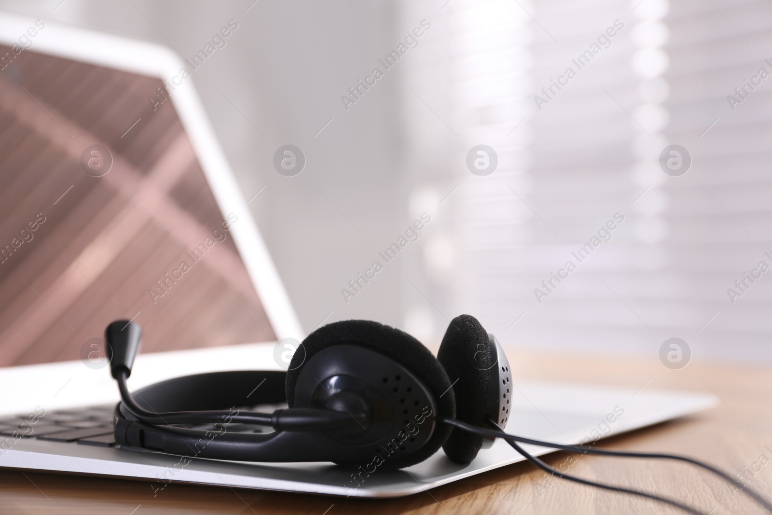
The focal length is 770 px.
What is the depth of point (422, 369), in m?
0.301
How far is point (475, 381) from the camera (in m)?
0.327
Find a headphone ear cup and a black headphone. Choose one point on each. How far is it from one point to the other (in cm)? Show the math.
Headphone ear cup: pixel (393, 351), depth ≈ 30.0 cm
Black headphone: pixel (328, 398), depth ≈ 30.5 cm
Offset across the image ≈ 3.2 cm
Depth offset = 30.5 − 30.0 = 0.5 cm
Distance = √(offset across the image² + depth offset²) = √(3.2² + 0.5²) = 3.2 cm
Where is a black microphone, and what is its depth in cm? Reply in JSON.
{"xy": [276, 420], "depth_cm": 29.9}
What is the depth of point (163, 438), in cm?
32.2
